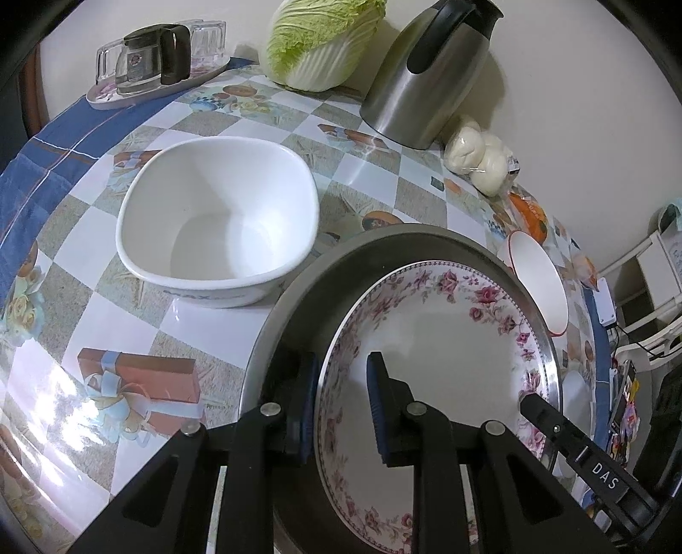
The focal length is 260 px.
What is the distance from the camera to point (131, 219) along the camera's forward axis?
0.333 ft

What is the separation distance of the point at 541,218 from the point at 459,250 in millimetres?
308

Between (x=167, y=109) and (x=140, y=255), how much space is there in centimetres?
26.3

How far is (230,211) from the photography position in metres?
0.182

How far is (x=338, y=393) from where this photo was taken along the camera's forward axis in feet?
0.383

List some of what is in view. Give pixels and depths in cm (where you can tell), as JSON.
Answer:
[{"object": "plain cream wall", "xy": [576, 107]}, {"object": "round bench", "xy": [375, 179], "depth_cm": 25.8}]

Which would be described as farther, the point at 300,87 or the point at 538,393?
the point at 300,87

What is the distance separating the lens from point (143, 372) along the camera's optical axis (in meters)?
0.122

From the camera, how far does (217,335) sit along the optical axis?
0.490 feet

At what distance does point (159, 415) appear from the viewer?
0.115 meters

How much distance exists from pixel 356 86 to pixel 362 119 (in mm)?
129

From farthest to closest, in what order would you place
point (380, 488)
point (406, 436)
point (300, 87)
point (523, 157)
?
point (523, 157)
point (300, 87)
point (380, 488)
point (406, 436)

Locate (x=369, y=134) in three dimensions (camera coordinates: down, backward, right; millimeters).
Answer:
(-216, -307, 41)

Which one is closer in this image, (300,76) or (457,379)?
(457,379)

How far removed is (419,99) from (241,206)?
0.274 m

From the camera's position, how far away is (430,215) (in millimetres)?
262

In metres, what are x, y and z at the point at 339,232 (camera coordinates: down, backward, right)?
(-0.050, -0.213, 0.000)

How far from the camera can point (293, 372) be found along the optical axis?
103 millimetres
